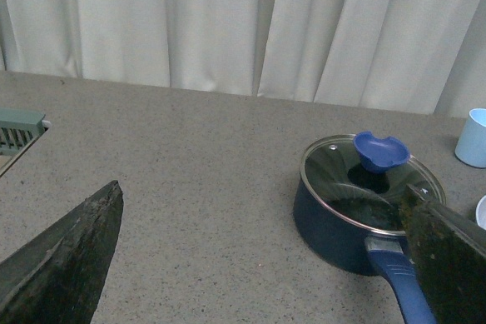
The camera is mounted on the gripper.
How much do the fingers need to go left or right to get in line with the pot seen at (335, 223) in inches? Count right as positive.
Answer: 4.3
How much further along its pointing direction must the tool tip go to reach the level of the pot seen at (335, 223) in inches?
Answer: 7.3
